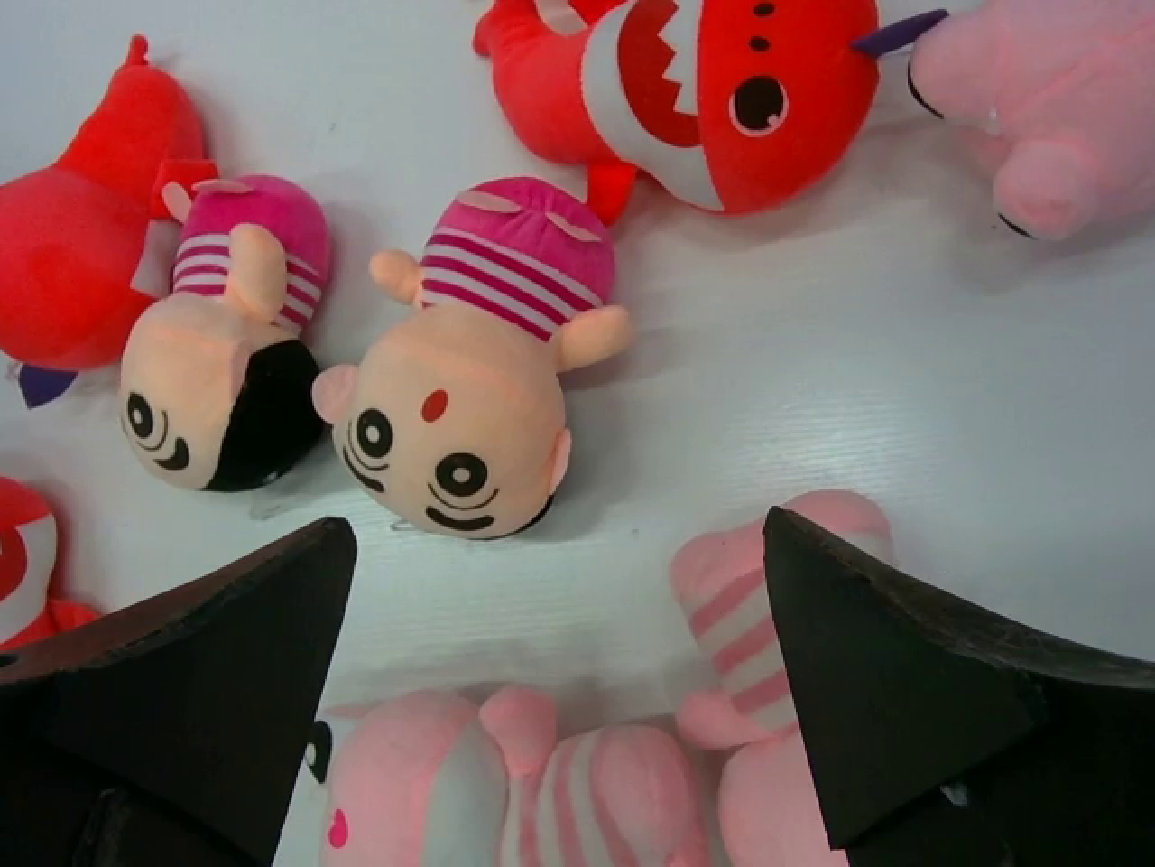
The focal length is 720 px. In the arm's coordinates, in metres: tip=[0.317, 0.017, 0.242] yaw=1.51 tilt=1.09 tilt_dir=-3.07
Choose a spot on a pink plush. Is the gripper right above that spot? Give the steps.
Pink plush: at (446, 419)
Spot straight below the gripper: (674, 557)
Offset right in the picture ≈ -0.084 m
Offset up in the picture ≈ 0.056 m
Picture right, in the arm's axes = (cos(yaw), sin(yaw)) = (cos(1.51), sin(1.51)) = (0.061, 0.998)
Picture up, in the arm's axes = (-sin(yaw), cos(yaw)) = (-0.998, 0.061)
Move = offset right × picture right + offset up × picture up = -0.084 × (0.061, 0.998) + 0.056 × (-0.998, 0.061) = (-0.061, -0.080) m
Goal = tip + move = (0.317, 0.017) + (-0.061, -0.080) = (0.256, -0.063) m
Length of the move = √((-0.061)² + (-0.080)²) = 0.101 m
Lined up (within 0.02 m)? 0.101 ≥ 0.02, so no
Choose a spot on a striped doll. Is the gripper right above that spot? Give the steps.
Striped doll: at (219, 371)
Spot straight below the gripper: (674, 557)
Offset right in the picture ≈ -0.199 m
Offset up in the picture ≈ 0.087 m
Picture right, in the arm's axes = (cos(yaw), sin(yaw)) = (cos(1.51), sin(1.51)) = (0.061, 0.998)
Picture up, in the arm's axes = (-sin(yaw), cos(yaw)) = (-0.998, 0.061)
Move = offset right × picture right + offset up × picture up = -0.199 × (0.061, 0.998) + 0.087 × (-0.998, 0.061) = (-0.099, -0.193) m
Goal = tip + move = (0.317, 0.017) + (-0.099, -0.193) = (0.218, -0.176) m
Length of the move = √((-0.099)² + (-0.193)²) = 0.217 m
Lined up (within 0.02 m)? 0.217 ≥ 0.02, so no
